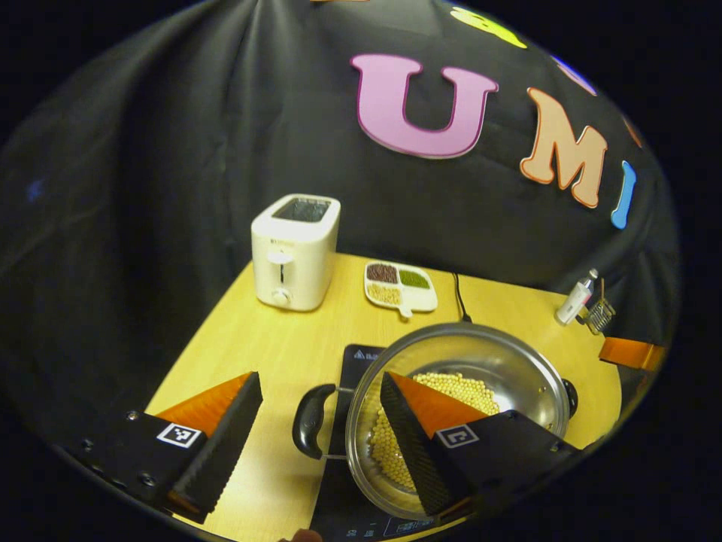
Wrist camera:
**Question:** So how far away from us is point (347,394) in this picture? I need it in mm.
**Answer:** 235

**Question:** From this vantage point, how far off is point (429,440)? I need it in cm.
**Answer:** 7.2

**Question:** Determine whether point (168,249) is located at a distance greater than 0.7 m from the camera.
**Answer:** no

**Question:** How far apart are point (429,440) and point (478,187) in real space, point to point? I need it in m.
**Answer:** 0.541

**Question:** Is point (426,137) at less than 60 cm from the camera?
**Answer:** yes

